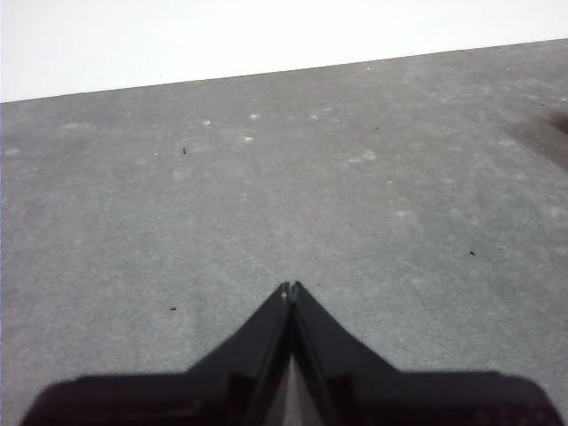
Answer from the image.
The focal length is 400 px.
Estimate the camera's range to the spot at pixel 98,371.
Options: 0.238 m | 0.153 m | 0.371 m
0.238 m

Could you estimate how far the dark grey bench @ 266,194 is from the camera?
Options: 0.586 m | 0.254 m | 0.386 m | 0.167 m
0.386 m

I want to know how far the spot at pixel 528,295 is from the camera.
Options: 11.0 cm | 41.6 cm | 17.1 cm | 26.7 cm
26.7 cm

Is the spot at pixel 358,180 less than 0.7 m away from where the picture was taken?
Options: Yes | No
Yes

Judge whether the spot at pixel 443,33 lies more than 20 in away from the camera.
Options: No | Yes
Yes

